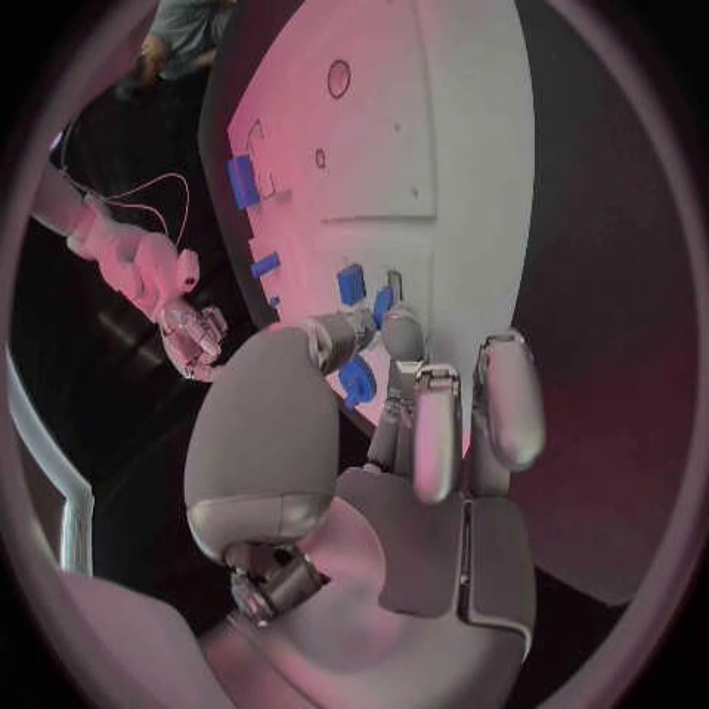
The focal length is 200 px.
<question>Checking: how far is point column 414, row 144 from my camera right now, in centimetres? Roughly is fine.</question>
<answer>8 centimetres.</answer>
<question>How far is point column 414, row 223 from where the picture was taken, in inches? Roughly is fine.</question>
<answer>4 inches.</answer>
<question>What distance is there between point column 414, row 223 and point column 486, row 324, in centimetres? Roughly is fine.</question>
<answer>7 centimetres.</answer>
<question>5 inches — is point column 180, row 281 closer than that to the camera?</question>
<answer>Nope.</answer>
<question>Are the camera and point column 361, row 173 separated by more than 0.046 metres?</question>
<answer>Yep.</answer>
